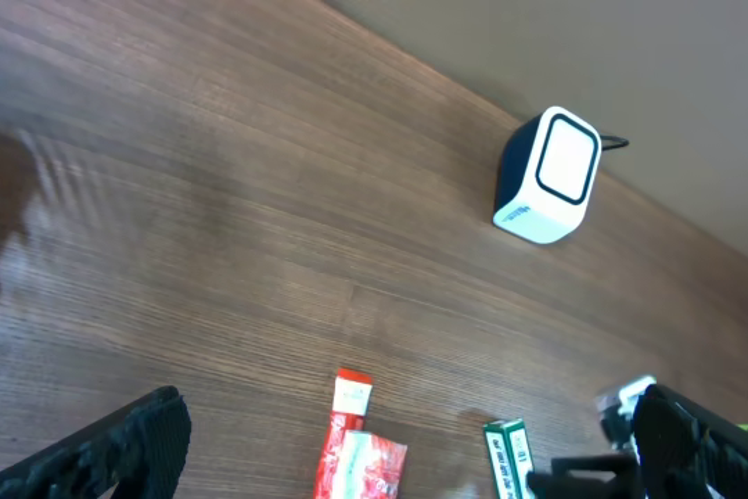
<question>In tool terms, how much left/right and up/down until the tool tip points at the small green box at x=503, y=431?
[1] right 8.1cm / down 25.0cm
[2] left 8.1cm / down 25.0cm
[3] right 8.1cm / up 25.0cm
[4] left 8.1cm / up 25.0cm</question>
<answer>[1] right 8.1cm / down 25.0cm</answer>
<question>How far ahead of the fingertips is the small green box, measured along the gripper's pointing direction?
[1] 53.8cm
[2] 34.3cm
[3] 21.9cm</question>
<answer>[3] 21.9cm</answer>
